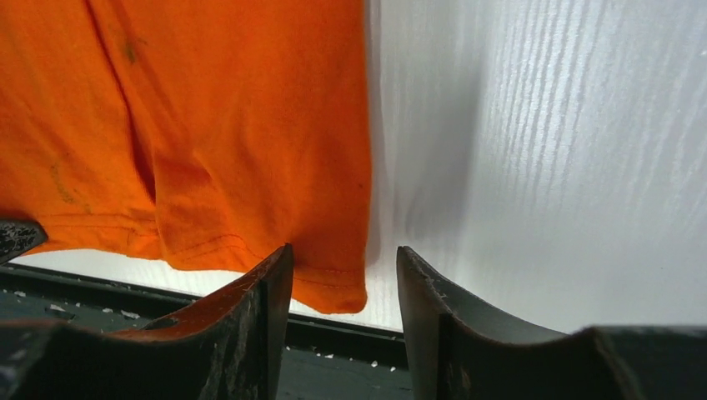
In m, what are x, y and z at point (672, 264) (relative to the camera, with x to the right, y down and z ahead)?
(0.117, 0.023, 0.131)

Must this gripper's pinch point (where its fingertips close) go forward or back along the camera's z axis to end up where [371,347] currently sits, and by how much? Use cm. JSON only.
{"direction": "forward", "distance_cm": 4.5}

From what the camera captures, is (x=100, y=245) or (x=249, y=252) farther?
(x=100, y=245)

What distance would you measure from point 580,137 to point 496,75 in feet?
0.115

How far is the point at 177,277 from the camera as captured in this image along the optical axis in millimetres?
205

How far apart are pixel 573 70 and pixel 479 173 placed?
0.141 ft

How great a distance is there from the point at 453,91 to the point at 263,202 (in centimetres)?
8.6

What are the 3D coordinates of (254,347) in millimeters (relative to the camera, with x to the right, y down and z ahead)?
(-24, 35, 87)

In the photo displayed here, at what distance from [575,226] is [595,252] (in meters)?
0.014

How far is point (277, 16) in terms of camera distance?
0.122 m

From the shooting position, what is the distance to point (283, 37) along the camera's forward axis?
0.408 feet

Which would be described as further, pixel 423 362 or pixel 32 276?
pixel 32 276

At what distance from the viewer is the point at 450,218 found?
0.143 meters

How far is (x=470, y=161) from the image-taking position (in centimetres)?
13.1

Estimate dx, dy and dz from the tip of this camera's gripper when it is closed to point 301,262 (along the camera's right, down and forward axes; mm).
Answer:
(-18, 5, 2)

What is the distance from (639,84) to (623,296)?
3.27 inches

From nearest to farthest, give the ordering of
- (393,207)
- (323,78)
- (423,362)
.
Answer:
1. (423,362)
2. (323,78)
3. (393,207)

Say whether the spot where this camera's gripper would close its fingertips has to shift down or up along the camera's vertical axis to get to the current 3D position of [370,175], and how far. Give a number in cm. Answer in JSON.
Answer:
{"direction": "up", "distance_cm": 3.1}

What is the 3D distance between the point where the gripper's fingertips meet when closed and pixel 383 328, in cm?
6.1

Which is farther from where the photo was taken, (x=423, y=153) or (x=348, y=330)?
(x=348, y=330)

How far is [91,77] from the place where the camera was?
0.493 ft

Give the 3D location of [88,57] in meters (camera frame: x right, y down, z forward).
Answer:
(-0.109, -0.059, 0.146)

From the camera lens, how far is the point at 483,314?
0.078 metres

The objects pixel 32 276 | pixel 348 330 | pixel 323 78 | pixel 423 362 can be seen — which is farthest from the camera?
pixel 32 276

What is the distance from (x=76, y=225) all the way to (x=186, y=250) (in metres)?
0.072

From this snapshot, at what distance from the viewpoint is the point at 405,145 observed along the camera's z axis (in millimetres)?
134

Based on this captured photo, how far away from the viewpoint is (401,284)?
131 mm
